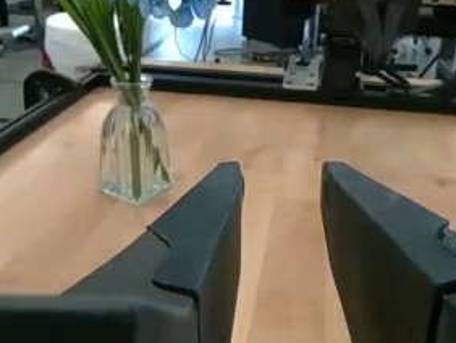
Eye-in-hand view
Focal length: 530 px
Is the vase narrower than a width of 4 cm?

no

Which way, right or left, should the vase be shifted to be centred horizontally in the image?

right

